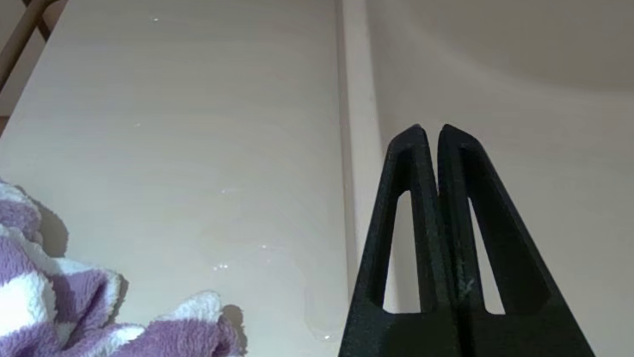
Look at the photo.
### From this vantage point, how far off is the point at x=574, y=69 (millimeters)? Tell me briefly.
Looking through the camera, the point at x=574, y=69 is about 438 mm away.

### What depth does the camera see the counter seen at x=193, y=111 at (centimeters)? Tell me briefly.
The distance from the camera to the counter seen at x=193, y=111 is 37 cm.

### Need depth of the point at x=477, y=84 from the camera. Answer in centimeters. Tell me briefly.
Seen from the camera, the point at x=477, y=84 lies at a depth of 44 cm.

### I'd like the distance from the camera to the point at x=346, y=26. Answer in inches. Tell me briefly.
In this image, the depth of the point at x=346, y=26 is roughly 13 in.

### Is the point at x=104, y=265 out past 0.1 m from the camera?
yes

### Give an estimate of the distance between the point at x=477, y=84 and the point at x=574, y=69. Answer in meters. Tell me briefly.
The 3D distance between the point at x=477, y=84 and the point at x=574, y=69 comes to 0.08 m.

